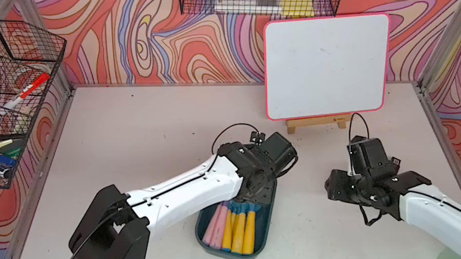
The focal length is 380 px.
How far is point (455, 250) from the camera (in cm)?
53.0
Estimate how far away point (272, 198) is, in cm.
76.9
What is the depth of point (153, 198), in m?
0.501
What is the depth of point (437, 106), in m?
1.222
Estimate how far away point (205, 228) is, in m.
0.869
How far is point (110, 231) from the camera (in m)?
0.512
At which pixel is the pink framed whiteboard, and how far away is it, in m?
(326, 65), 1.026 m
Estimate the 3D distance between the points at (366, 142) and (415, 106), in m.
0.596
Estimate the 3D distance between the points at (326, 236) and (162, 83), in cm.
70.6
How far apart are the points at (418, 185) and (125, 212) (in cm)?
46.6
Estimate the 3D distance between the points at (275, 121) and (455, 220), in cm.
58.8
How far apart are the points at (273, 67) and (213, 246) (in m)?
0.491
